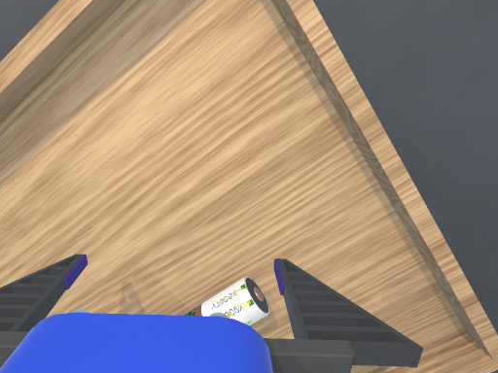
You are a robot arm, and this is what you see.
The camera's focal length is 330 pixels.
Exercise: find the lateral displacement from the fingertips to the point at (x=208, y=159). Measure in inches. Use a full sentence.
The left/right displacement of the point at (x=208, y=159) relative to the tool tip is 0.4 inches right.
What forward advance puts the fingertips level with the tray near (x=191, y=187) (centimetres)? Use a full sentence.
The along-axis distance from the fingertips to the tray near (x=191, y=187) works out to 2.5 centimetres.
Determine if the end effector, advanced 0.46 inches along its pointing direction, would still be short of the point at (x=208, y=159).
Yes.
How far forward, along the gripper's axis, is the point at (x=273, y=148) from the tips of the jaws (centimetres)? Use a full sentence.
Moving straight along its axis, the tool tip reaches the level of the point at (x=273, y=148) after 2.5 centimetres.
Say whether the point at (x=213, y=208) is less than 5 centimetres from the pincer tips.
Yes.
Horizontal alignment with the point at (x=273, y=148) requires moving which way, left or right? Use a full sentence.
To grasp the point at (x=273, y=148), the jaws have to slide right.
